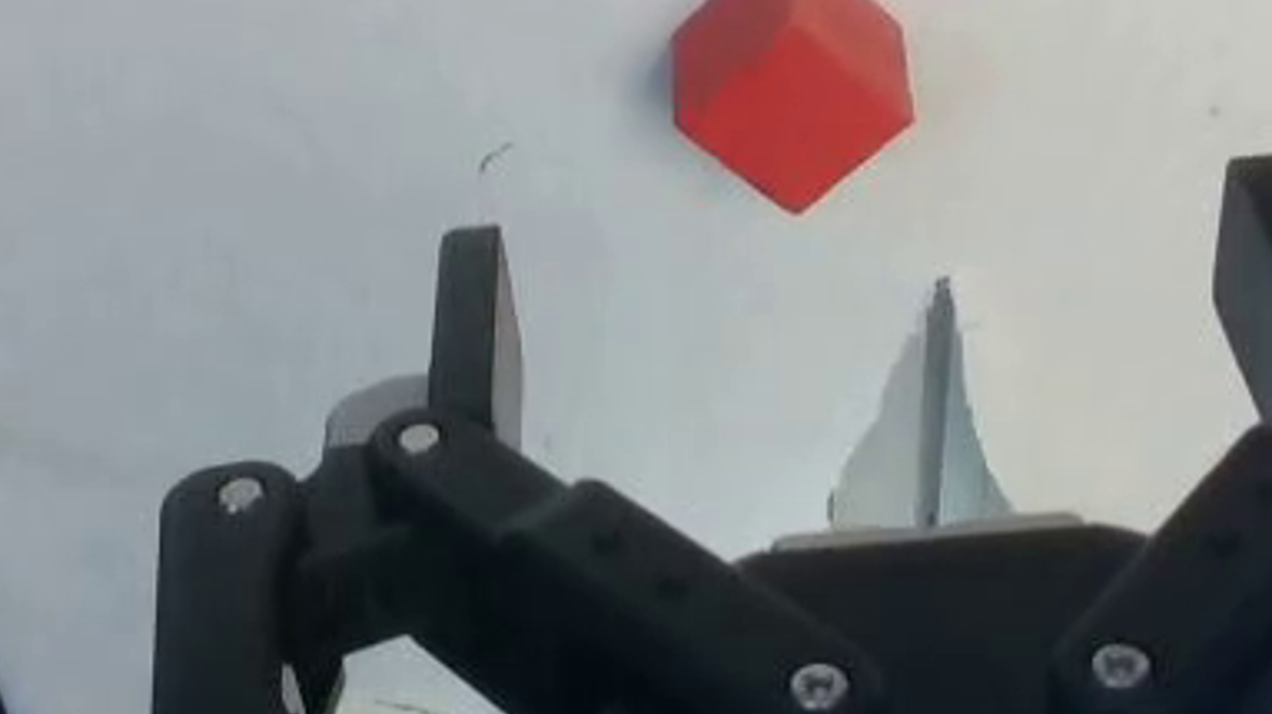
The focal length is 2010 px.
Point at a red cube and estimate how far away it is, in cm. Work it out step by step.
Location: (788, 61)
Edge pixels: (711, 152), (874, 0)
Size in pixels = sqrt((874 - 711)**2 + (152 - 0)**2) = 223 px
True size ~ 6.7 cm
Depth = focal length * true size / size in pixels = 2010 * 6.7 / 223 = 60.4 cm
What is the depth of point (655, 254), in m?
0.673
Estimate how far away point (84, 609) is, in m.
0.812
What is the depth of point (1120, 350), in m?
0.696
